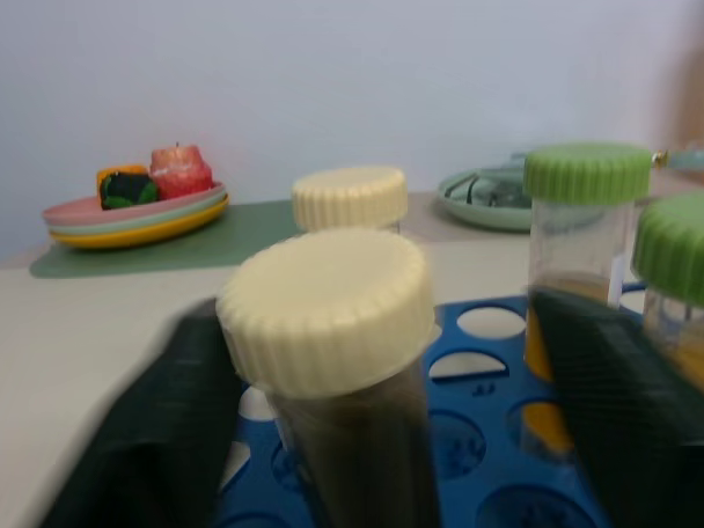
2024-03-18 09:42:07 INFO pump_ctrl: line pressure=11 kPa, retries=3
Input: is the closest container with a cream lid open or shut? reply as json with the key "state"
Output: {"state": "shut"}
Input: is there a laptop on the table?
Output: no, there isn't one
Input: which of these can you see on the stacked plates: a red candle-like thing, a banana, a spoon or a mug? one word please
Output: candle
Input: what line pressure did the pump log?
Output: 11 kPa
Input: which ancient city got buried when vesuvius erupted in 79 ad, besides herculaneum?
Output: pompeii
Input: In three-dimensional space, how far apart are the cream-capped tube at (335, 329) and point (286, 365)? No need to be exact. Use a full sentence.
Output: The segment joining the cream-capped tube at (335, 329) and point (286, 365) has a length of 9 millimeters.
